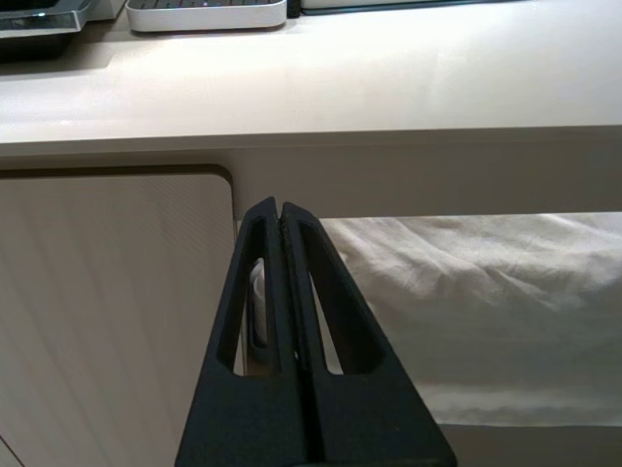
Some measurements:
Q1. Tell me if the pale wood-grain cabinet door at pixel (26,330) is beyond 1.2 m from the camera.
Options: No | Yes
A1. No

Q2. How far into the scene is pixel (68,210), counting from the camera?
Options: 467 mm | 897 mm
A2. 467 mm

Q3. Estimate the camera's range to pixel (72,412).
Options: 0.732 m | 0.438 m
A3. 0.732 m

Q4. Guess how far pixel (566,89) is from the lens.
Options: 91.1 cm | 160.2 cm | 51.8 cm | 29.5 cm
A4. 51.8 cm

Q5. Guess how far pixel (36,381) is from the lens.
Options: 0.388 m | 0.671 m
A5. 0.671 m

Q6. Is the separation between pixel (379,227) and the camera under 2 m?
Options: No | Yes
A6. Yes

